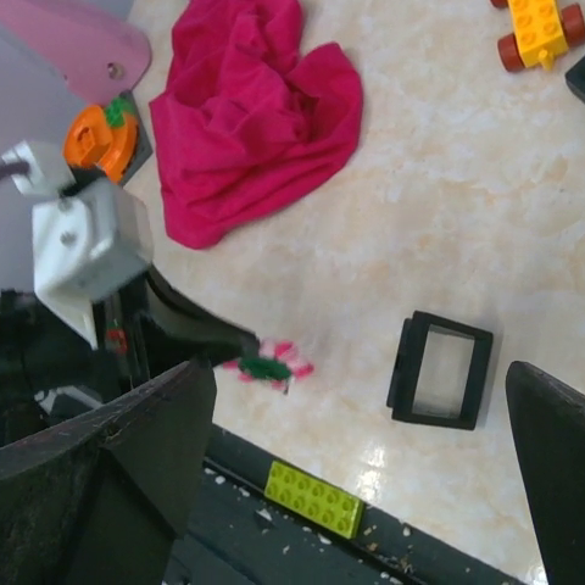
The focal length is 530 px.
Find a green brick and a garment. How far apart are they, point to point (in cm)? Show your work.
Green brick: pixel (317, 500), depth ≈ 43.5 cm
Garment: pixel (256, 112), depth ≈ 45.0 cm
Offset in the image plane ≈ 33.0 cm
Depth offset = 45.0 − 43.5 = 1.5 cm
Straight-line distance = √(offset in the image plane² + depth offset²) = √(33.0² + 1.5²) = 33.0 cm
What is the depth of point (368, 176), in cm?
46.9
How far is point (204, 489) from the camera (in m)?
0.491
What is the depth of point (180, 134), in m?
0.505
